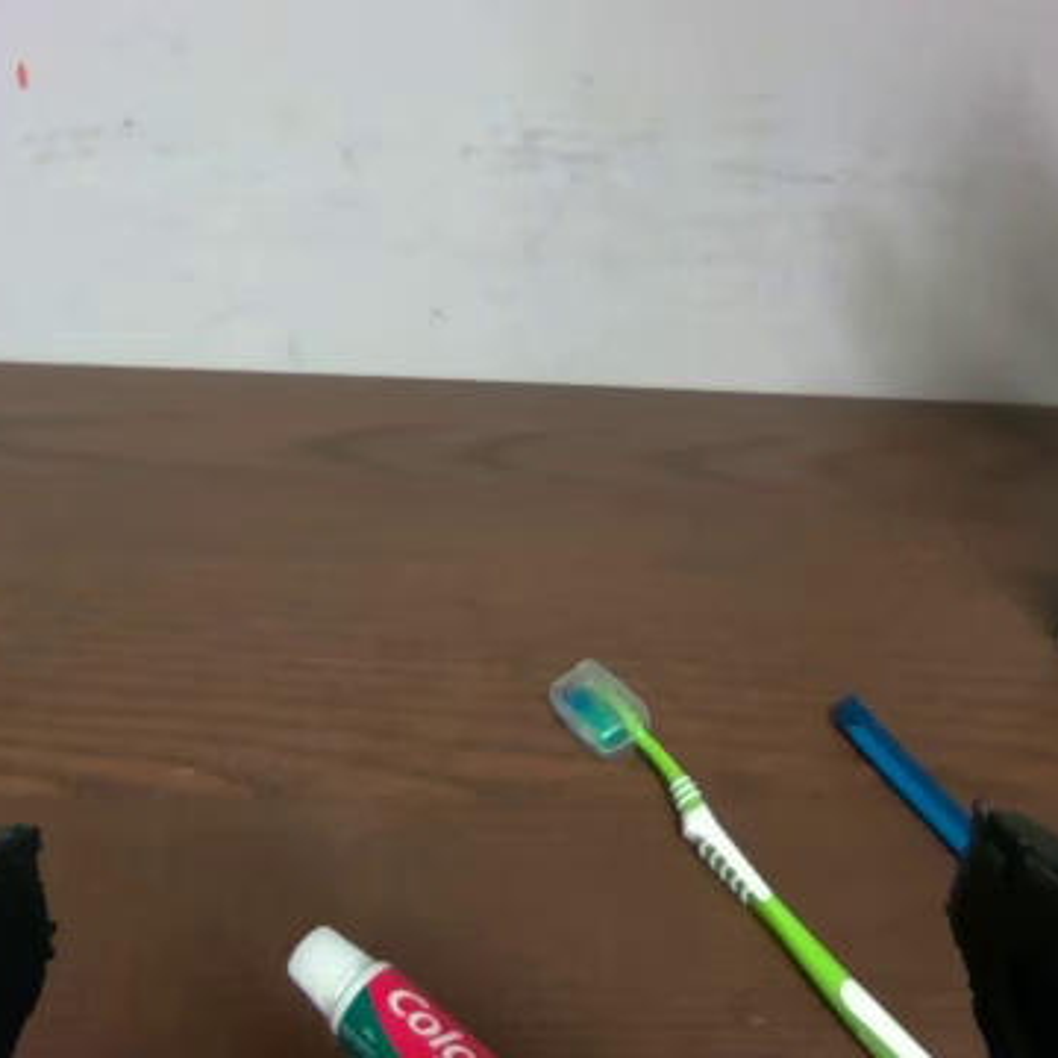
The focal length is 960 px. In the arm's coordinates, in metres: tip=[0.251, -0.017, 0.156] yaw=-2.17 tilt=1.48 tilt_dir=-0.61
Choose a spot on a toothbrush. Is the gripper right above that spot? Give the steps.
Toothbrush: at (603, 715)
Where the gripper would land: below the image
Error right in the image ≈ 0.059 m
Error up in the image ≈ 0.197 m
Image right, in the arm's axes = (cos(yaw), sin(yaw)) = (cos(-2.17), sin(-2.17)) = (-0.564, -0.826)
Image up, in the arm's axes = (-sin(yaw), cos(yaw)) = (0.826, -0.564)
Move = error right * image right + error up * image up = 0.059 * (-0.564, -0.826) + 0.197 * (0.826, -0.564) = (0.129, -0.160) m
Target = tip + move = (0.251, -0.017) + (0.129, -0.160) = (0.380, -0.177) m
Distance to move = sqrt(0.129^2 + (-0.160)^2) = 0.206 m
Lined up (within 0.02 m)? 0.206 >= 0.02, so no
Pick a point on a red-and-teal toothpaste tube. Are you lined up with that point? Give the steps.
Red-and-teal toothpaste tube: at (348, 988)
Where the gripper would land: below the image
Error right in the image ≈ -0.019 m
Error up in the image ≈ 0.081 m
Image right, in the arm's axes = (cos(yaw), sin(yaw)) = (cos(-2.17), sin(-2.17)) = (-0.564, -0.826)
Image up, in the arm's axes = (-sin(yaw), cos(yaw)) = (0.826, -0.564)
Move = error right * image right + error up * image up = -0.019 * (-0.564, -0.826) + 0.081 * (0.826, -0.564) = (0.078, -0.030) m
Target = tip + move = (0.251, -0.017) + (0.078, -0.030) = (0.329, -0.047) m
Distance to move = sqrt(0.078^2 + (-0.030)^2) = 0.084 m
Lined up (within 0.02 m)? 0.084 >= 0.02, so no
